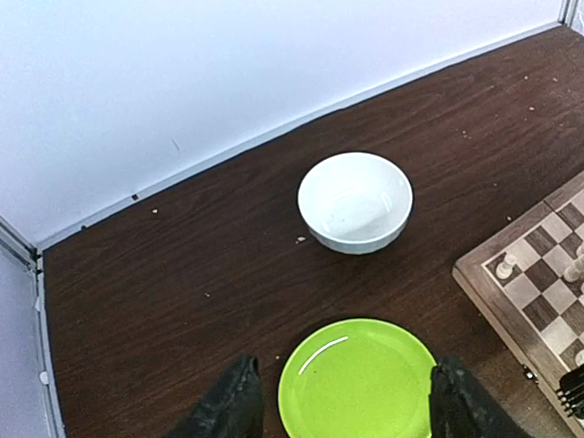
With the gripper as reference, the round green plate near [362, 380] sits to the right.
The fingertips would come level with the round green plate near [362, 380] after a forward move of 158mm.
